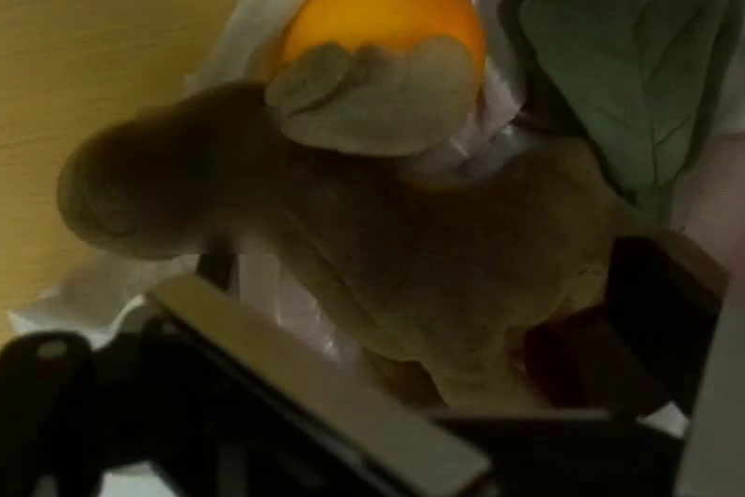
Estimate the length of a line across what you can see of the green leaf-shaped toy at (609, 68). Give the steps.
Physical span ≈ 8.1 cm
Edges: (505, 32), (714, 106)
Span in the image = √((714 − 505)² + (106 − 32)²) = 222 px
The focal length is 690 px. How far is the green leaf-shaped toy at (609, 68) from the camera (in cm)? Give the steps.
Depth = focal length × physical span / span in the image = 690 × 8.1 / 222 = 25.2 cm
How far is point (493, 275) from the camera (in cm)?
21.5
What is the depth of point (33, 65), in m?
0.299
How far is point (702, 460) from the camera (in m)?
0.075
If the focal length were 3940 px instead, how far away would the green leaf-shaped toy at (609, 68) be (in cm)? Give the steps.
Depth = focal length × physical span / span in the image = 3940 × 8.1 / 222 = 143.8 cm
